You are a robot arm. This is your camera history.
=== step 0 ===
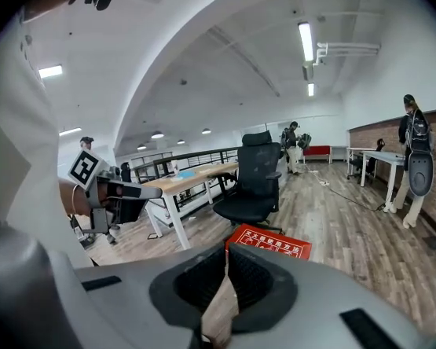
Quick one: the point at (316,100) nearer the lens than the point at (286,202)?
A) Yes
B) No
B)
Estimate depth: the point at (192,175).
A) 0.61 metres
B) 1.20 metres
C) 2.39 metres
B)
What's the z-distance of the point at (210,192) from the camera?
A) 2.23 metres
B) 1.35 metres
A)
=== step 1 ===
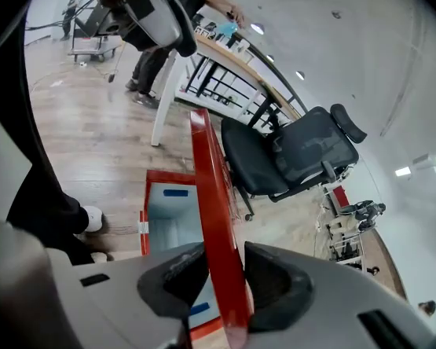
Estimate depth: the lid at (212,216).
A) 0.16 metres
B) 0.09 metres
B)
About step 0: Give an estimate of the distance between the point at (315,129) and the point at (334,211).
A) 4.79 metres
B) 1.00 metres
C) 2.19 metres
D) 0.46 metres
A)
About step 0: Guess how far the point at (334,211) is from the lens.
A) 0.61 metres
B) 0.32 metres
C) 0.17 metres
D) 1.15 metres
D)
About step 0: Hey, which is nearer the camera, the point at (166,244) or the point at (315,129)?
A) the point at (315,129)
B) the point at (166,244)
B)
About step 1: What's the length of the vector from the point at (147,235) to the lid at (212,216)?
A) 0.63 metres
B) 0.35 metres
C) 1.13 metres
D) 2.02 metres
B)
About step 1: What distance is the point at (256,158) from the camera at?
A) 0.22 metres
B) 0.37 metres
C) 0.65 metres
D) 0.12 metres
C)
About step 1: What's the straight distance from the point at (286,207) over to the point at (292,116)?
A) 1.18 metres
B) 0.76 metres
A)
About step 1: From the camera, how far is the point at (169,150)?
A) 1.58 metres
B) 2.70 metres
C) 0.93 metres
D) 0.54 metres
C)
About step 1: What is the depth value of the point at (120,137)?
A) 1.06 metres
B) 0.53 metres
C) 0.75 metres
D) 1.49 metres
C)
